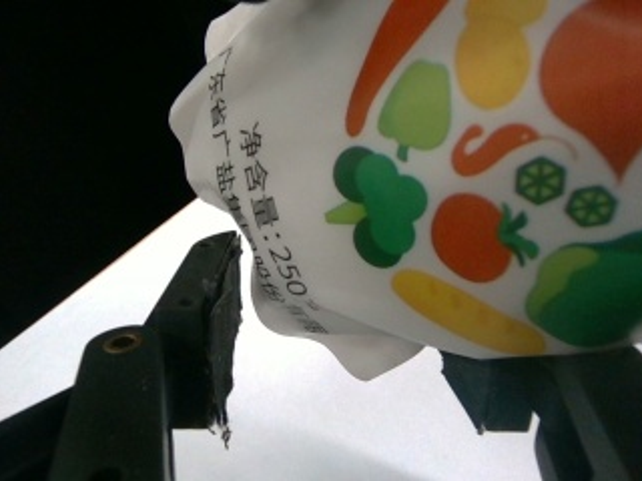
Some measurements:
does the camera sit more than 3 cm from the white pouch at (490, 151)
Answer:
Yes.
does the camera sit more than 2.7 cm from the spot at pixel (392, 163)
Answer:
Yes.
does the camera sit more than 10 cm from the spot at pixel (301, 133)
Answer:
No.
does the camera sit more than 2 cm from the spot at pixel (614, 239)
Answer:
Yes.
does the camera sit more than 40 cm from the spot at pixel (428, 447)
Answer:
No.
